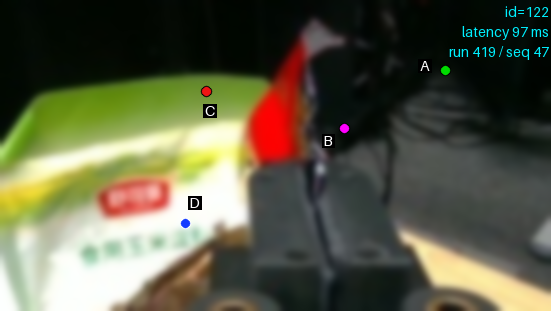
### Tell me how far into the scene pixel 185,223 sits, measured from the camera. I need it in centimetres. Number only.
34.7

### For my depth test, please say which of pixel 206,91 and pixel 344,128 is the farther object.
pixel 344,128

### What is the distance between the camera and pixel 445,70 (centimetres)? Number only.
208.7

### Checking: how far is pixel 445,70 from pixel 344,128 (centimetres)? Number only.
52.7

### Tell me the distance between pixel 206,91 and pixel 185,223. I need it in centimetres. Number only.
7.4

